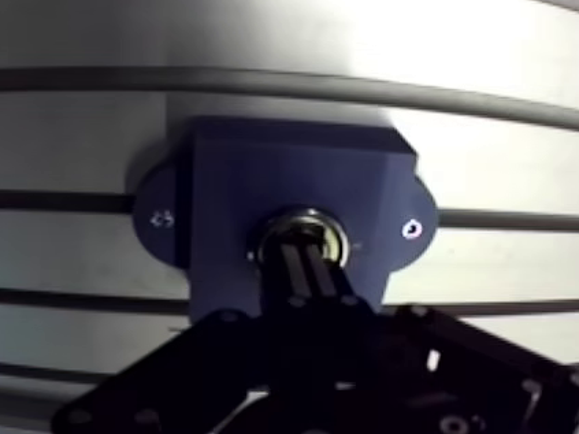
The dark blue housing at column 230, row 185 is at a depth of 17.0cm.
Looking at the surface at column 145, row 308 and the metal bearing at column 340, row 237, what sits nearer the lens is the metal bearing at column 340, row 237.
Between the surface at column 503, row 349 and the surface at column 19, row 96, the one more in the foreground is the surface at column 503, row 349.
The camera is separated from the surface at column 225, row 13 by 16.5cm.
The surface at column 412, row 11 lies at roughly 17.3cm from the camera.
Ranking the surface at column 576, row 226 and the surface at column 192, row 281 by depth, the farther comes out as the surface at column 576, row 226.
